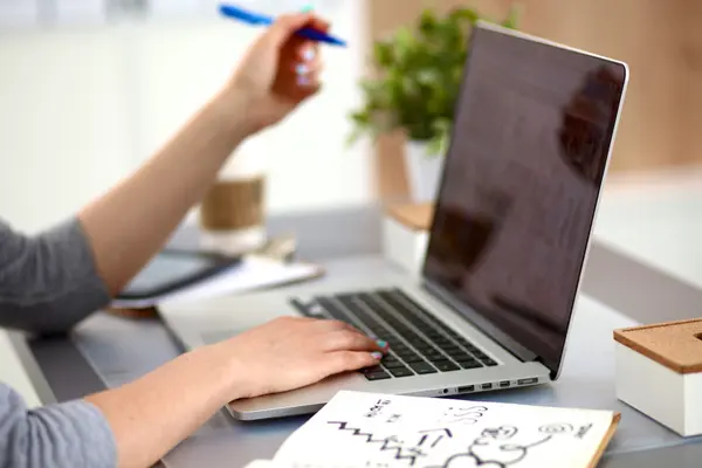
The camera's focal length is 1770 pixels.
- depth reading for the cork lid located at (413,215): 1.8 m
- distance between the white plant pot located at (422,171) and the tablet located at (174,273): 0.3 m
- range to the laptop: 1.6 m
